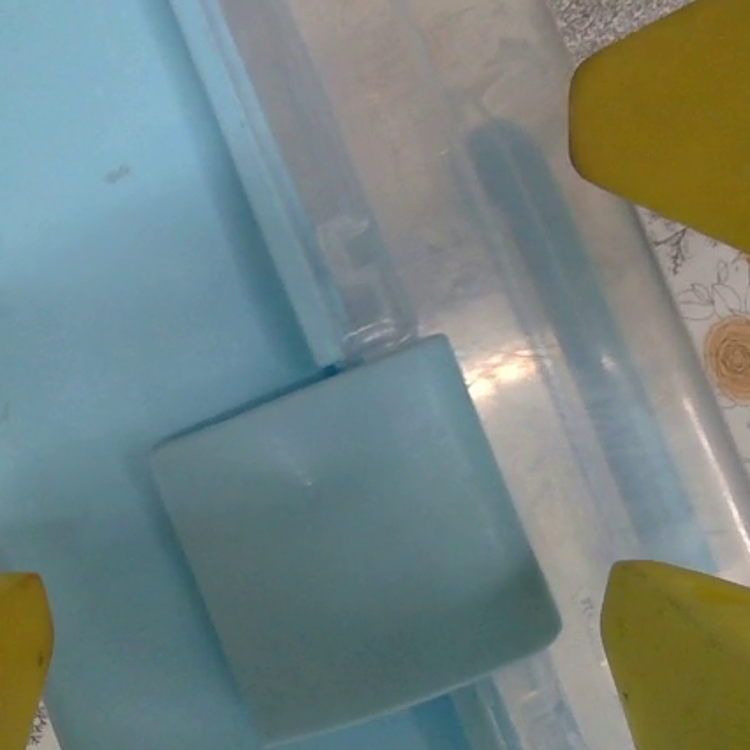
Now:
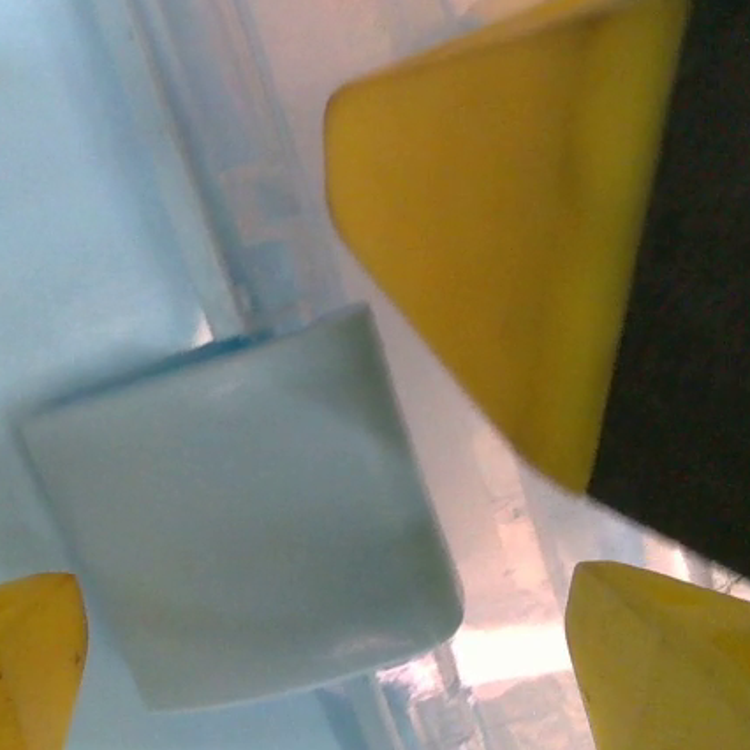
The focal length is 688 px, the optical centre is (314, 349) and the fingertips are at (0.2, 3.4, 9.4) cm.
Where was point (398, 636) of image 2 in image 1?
[497, 644]
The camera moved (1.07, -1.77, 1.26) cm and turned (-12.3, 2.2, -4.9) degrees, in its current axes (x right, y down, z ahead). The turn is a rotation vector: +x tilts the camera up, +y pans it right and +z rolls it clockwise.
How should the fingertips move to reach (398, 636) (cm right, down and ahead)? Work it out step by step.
Match in image 1: (497, 644)
Lens distortion: small
With the camera's turn undone = (497, 644) rotated by (12.3, -2.2, 4.9) degrees = (440, 492)
Shift in y = 492 - 636 = -144 px
Pixels from centre = 492 - 349 = 143 px
Depth = (focal length * move down - pixels from centre * move ahead) / shift = (688 * (-1.77) - 143 * 1.26) / (-144) = (-1217.76 - 180.18) / (-144) = -1397.94 / (-144) = 9.7 cm
Right of the camera = (x - centre x) * depth / focal length = (398 - 314) * 9.7 / 688 = 1.2 cm
Down from the camera = (y - centre y) * depth / focal length = (636 - 349) * 9.7 / 688 = 4.0 cm
Offset = (right, down, depth) - fingertips = (1.2, 4.0, 9.7) - (0.2, 3.4, 9.4) = (1.0, 0.6, 0.3) cm
Between the fingers? yes
